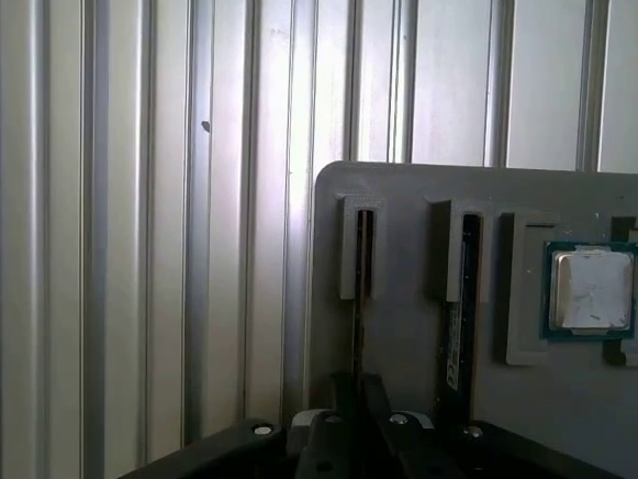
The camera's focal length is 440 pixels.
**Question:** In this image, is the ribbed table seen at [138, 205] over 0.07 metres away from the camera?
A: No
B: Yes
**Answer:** B

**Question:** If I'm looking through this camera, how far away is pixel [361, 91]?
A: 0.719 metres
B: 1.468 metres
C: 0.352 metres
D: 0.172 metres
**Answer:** D

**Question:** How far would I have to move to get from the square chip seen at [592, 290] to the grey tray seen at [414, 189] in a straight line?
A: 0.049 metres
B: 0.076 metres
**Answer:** B

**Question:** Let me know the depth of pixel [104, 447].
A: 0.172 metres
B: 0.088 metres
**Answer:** A

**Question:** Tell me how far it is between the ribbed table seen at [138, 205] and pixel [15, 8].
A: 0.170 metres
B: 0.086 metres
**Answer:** B

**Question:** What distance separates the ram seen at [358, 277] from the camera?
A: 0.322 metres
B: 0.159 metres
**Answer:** B

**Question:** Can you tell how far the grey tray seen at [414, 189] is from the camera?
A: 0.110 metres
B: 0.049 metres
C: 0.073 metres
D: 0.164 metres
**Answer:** D

